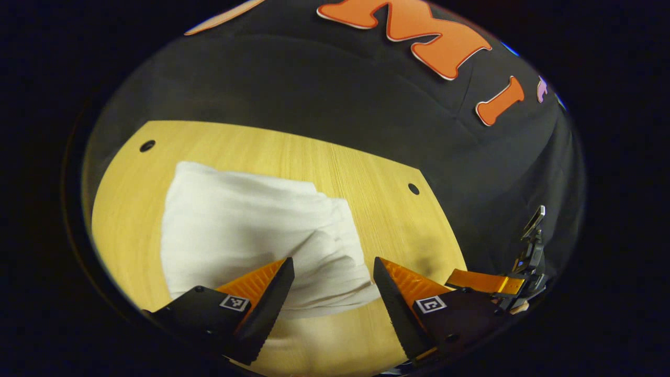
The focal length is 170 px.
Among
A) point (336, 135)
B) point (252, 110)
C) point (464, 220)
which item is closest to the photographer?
point (252, 110)

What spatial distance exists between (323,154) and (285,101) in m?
0.185

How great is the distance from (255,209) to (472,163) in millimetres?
647

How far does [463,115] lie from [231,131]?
0.630m

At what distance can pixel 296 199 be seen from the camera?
0.282 m

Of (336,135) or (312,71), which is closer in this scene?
(312,71)

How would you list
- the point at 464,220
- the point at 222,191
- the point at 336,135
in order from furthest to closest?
the point at 464,220, the point at 336,135, the point at 222,191

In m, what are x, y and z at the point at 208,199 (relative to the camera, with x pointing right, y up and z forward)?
(-0.200, -0.013, 0.212)

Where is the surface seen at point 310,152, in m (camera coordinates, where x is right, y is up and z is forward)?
(-0.058, 0.111, 0.402)

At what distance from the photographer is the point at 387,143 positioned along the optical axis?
47.3 cm

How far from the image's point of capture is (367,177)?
42.1 centimetres

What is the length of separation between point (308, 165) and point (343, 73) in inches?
9.98

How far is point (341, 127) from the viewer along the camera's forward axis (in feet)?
1.393

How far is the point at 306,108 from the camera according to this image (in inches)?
14.36

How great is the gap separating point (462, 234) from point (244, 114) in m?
1.113

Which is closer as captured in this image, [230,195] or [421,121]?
[230,195]

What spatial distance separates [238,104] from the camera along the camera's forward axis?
0.325m

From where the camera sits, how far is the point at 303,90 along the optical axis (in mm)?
314

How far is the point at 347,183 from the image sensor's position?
14.93 inches

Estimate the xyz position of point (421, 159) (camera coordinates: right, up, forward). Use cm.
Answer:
(28.9, 12.0, 49.1)

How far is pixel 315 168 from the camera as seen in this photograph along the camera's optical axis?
37.0 centimetres

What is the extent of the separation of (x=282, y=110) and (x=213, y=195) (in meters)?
0.289

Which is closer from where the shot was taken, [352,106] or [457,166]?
[352,106]
